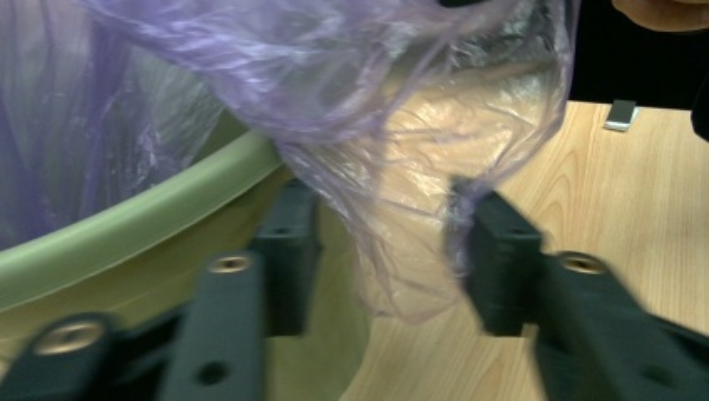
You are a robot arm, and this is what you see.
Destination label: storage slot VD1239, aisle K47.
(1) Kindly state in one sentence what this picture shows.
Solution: The picture shows a dark gripper at the edge of a translucent purple plastic liner that hangs over the rim of a pale green bin.
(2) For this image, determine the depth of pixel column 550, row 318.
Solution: 6.9 centimeters
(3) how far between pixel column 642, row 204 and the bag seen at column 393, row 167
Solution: 30.4 centimeters
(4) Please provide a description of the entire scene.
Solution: A dark two-jawed gripper is positioned around the edge of a thin, translucent purple plastic bag. The bag lines a pale green bin on the left, and a light wood-grain surface is visible on the right. Part of a hand appears in the upper right corner against a dark background.
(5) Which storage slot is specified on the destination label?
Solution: Storage slot VD1239.
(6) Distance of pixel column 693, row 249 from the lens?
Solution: 26.2 centimeters
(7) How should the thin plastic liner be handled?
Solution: It should be gripped firmly but pulled gently to avoid tearing it.
